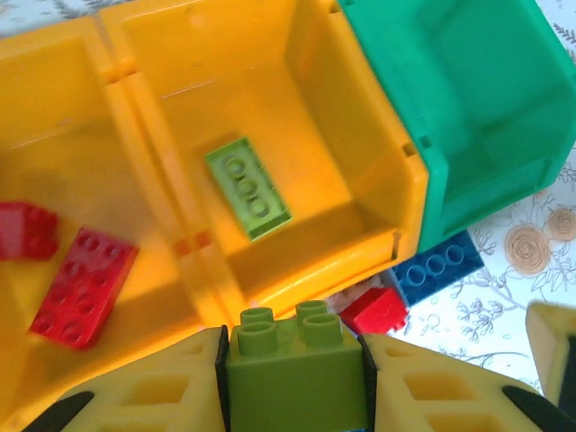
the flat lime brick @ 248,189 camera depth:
237 millimeters
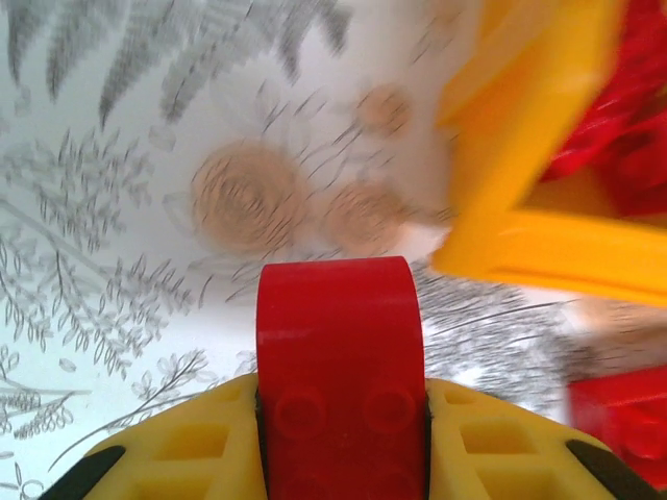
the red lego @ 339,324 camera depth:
79 millimeters
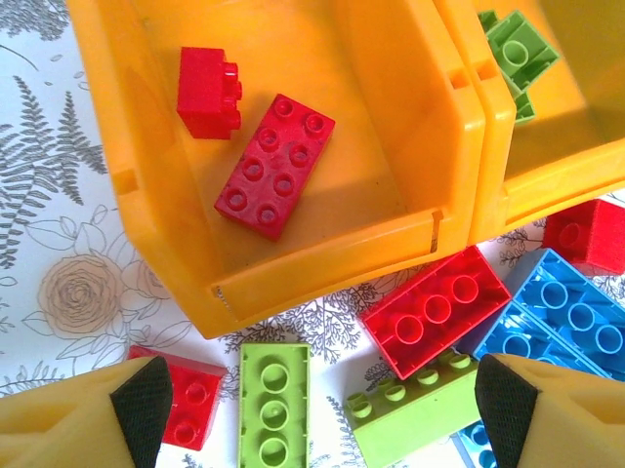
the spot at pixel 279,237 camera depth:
192 millimeters
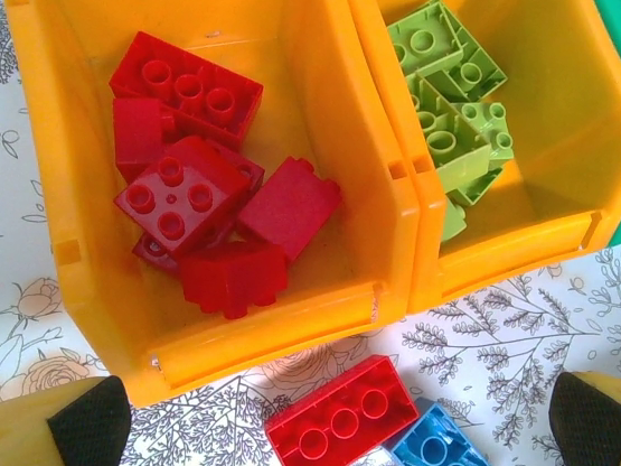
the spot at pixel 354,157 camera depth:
179 millimeters
